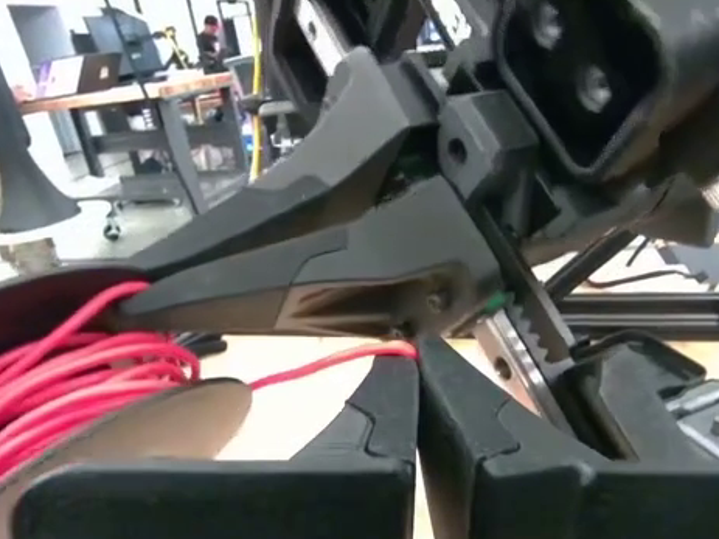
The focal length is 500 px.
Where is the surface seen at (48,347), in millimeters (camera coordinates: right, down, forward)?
(-61, 15, 99)

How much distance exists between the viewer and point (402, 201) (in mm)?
119

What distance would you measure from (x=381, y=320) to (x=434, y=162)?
44 mm

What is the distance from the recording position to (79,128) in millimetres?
3573

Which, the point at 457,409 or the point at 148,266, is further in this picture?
the point at 148,266

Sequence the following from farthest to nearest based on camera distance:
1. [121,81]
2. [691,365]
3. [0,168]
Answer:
[121,81], [0,168], [691,365]

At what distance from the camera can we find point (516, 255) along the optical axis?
0.124m

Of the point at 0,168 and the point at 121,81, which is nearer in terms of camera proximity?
the point at 0,168

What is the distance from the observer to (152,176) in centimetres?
368.3

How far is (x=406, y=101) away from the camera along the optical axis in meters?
0.122

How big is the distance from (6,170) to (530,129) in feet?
6.833

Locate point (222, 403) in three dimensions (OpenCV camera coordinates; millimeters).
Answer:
(-32, 31, 118)

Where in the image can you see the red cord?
[55, 384]

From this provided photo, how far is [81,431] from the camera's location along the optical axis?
0.093 m

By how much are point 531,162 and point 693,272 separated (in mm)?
651

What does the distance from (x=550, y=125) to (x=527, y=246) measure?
0.031 m

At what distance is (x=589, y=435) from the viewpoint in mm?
110

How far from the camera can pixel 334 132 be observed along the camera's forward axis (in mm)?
123
